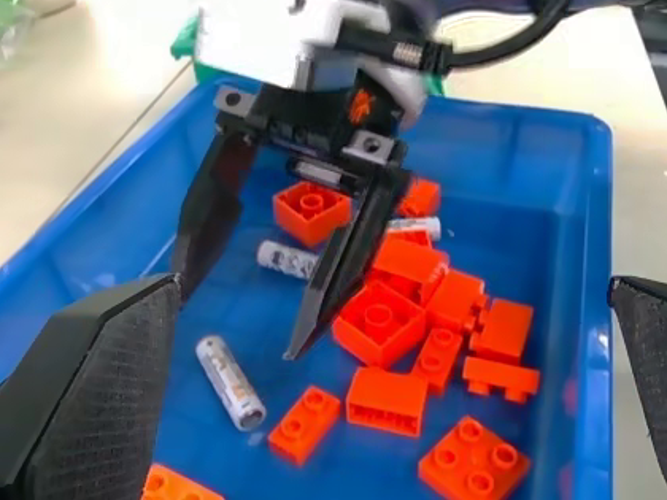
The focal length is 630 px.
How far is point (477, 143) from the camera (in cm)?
34.4
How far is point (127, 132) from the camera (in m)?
0.462
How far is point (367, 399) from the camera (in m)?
0.245
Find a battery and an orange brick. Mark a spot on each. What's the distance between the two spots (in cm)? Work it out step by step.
Battery: at (224, 373), depth ≈ 25.8 cm
Orange brick: at (472, 467), depth ≈ 22.1 cm
Gap in the image plane ≈ 9.8 cm
Depth gap = 25.8 - 22.1 = 3.7 cm
Straight-line distance = √(gap in the image plane² + depth gap²) = √(9.8² + 3.7²) = 10.5 cm
